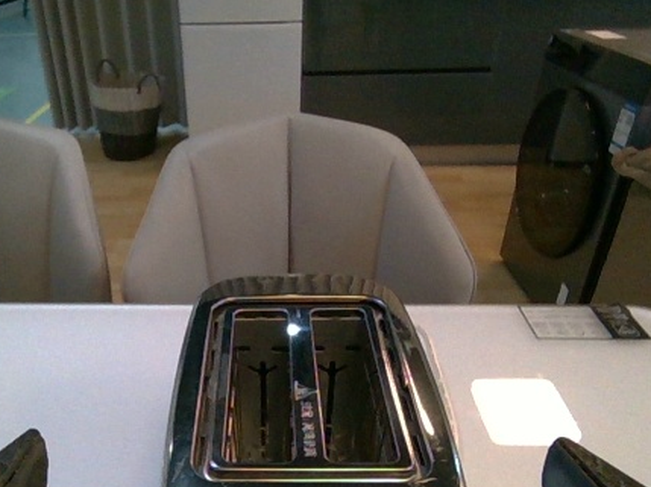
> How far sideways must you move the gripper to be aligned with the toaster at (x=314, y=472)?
right: 1.0in
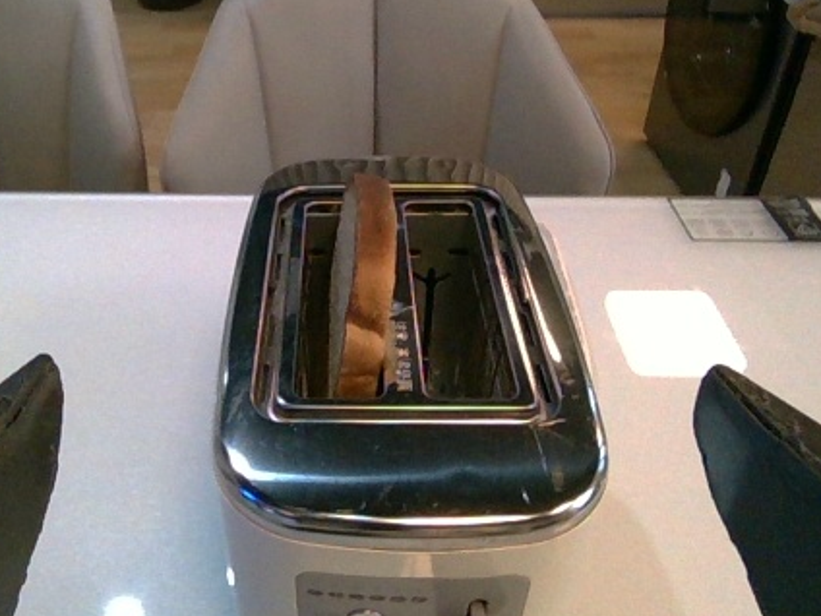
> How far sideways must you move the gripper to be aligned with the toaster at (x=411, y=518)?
right: 1.0in
